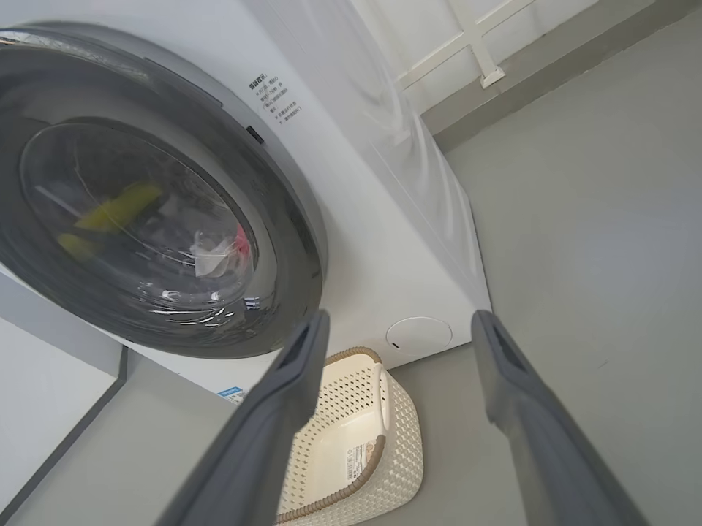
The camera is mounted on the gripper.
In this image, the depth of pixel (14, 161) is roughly 16.5 inches.
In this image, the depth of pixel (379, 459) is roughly 15.3 inches.
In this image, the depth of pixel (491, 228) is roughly 27.5 inches.
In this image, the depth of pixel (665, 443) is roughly 12.6 inches.
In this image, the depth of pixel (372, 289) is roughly 19.1 inches.
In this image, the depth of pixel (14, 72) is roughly 12.5 inches.
